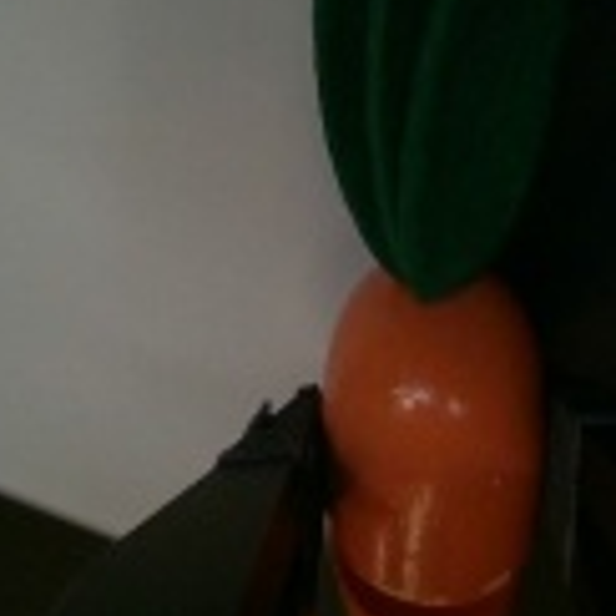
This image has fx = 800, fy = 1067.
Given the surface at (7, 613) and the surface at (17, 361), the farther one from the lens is the surface at (7, 613).
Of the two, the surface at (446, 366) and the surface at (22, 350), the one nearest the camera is the surface at (446, 366).
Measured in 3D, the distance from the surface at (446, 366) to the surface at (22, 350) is 10.5 cm.
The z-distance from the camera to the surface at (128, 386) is 17.8 cm.
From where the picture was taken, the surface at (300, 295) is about 15.8 cm away.
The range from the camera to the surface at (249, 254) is 15.7 cm.
